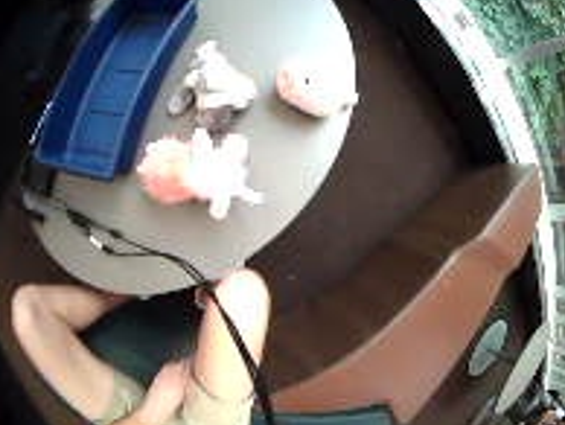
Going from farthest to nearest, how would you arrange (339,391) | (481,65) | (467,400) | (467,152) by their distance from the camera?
(467,400)
(467,152)
(481,65)
(339,391)

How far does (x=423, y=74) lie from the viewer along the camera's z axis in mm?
942

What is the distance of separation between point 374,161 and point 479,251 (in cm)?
60.2

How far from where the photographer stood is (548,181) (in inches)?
30.44

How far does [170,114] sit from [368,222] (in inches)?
33.49

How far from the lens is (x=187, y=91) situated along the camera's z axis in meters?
0.394

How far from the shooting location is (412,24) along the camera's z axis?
0.772 meters

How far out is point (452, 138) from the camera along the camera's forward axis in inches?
38.43

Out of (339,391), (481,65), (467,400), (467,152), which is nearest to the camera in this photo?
(339,391)

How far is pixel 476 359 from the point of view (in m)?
1.168

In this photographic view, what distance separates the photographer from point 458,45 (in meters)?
0.621

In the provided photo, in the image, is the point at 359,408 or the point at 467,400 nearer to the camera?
the point at 359,408

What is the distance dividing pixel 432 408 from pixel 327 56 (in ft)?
8.379

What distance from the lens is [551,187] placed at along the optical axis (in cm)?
76.8

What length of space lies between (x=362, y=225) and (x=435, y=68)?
3.098 feet

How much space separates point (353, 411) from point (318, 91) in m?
0.901

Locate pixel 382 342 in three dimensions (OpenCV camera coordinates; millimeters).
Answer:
(271, 386, 533)

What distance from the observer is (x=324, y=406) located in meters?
0.527

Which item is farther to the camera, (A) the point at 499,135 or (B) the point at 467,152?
(B) the point at 467,152

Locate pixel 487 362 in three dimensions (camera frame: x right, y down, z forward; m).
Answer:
(1.811, 1.479, 1.172)

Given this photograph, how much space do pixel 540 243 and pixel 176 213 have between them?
6.075 ft

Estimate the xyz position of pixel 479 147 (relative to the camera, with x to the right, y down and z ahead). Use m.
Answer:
(1.075, -0.402, 0.884)

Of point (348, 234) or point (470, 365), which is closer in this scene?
point (348, 234)
